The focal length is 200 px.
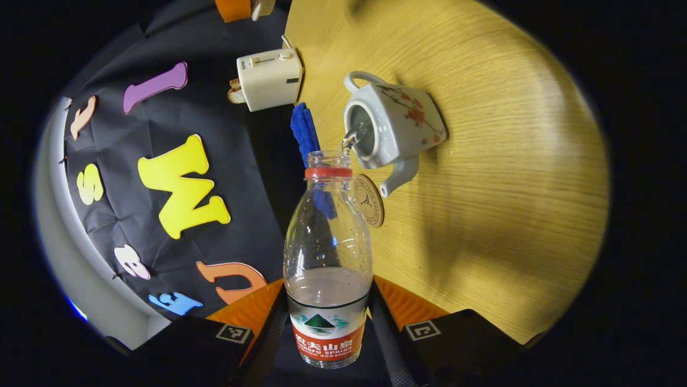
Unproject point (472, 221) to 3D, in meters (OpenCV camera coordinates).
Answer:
(0.116, 0.027, 0.143)

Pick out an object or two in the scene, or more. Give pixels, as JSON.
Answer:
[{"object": "teapot", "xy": [395, 124]}, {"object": "water bottle", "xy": [328, 263]}]

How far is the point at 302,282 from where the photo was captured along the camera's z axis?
9.2 cm

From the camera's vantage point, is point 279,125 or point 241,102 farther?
point 279,125

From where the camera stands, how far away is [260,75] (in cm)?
30.9

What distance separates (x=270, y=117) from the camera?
534 millimetres

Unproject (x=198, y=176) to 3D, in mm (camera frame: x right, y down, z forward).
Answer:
(-468, -68, 495)

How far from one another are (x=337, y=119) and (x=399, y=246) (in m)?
0.27

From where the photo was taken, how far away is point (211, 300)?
594 millimetres

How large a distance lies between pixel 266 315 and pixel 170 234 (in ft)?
2.44

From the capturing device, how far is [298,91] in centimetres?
43.6

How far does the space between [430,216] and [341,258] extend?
0.14 m

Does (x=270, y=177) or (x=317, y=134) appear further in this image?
(x=270, y=177)

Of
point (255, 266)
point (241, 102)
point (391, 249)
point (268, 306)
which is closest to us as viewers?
point (268, 306)

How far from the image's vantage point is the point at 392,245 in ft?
0.99

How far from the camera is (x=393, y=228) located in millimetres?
281

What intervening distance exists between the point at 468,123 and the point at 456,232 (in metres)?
0.12

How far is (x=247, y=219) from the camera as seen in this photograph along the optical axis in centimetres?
57.8
